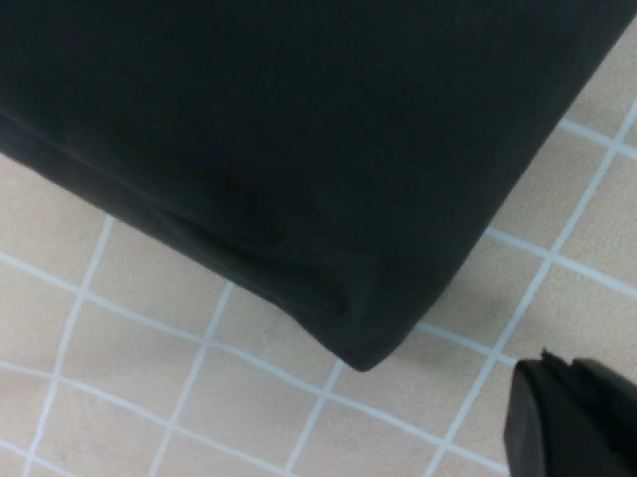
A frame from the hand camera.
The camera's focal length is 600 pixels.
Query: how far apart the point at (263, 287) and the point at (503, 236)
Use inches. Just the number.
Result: 3.2
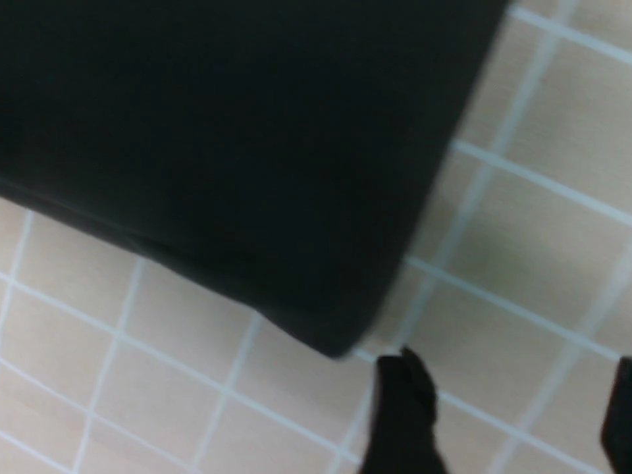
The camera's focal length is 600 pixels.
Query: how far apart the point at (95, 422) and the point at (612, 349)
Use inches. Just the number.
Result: 7.7
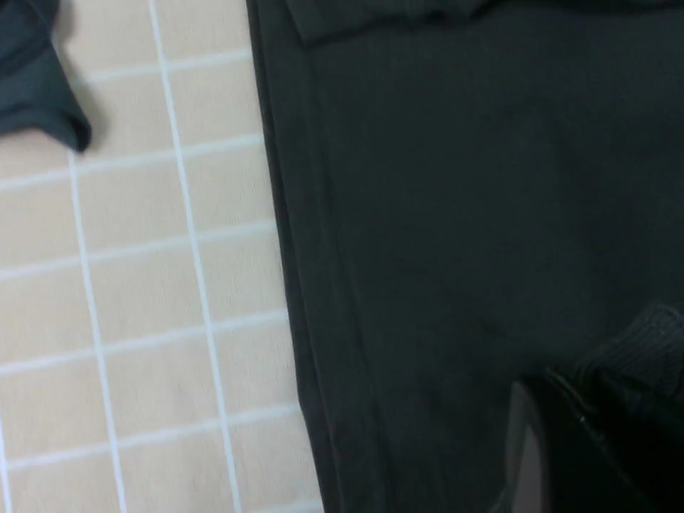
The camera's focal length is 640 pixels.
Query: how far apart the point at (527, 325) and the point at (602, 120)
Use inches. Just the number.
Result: 3.9
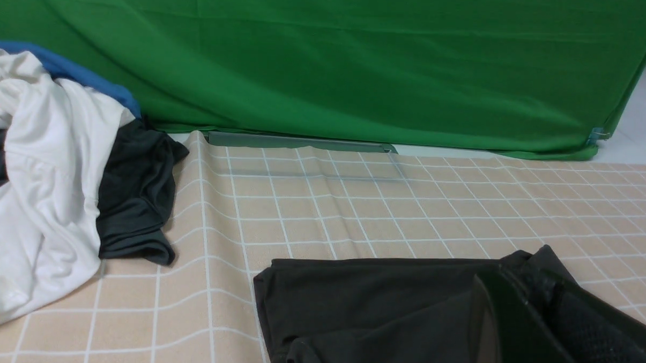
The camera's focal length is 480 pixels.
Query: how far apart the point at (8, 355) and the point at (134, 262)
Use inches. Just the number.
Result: 4.9
